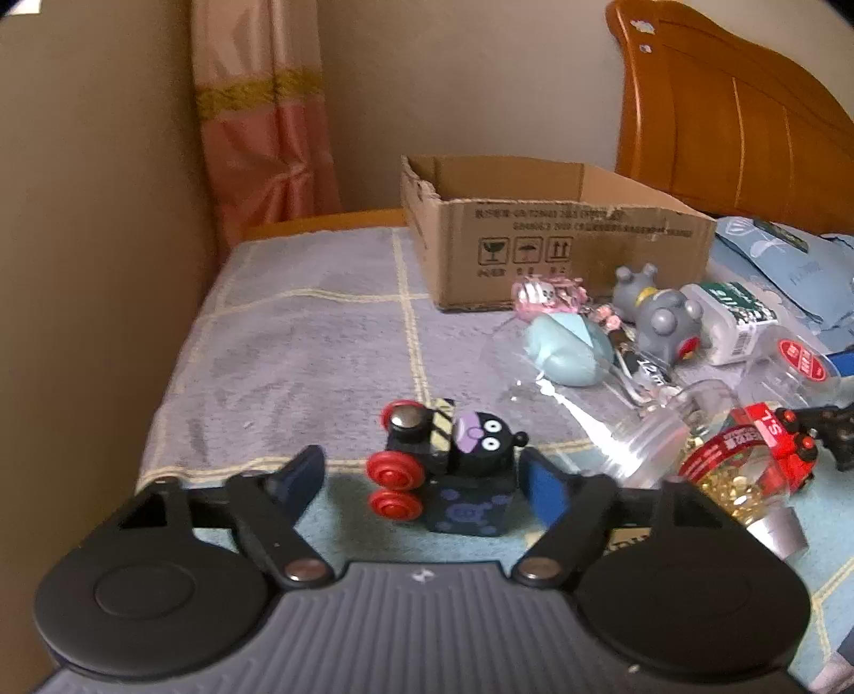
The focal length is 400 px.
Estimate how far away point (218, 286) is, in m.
0.310
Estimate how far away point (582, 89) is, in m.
0.782
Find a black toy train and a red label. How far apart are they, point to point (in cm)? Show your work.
Black toy train: at (443, 471), depth ≈ 11.8 cm
Red label: at (736, 439), depth ≈ 12.0 cm
Difference in the image plane ≈ 12.0 cm
Depth difference = 12.0 - 11.8 = 0.2 cm
Straight-line distance = sqrt(difference in the image plane^2 + depth difference^2) = sqrt(12.0^2 + 0.2^2) = 12.0 cm
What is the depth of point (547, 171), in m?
0.455
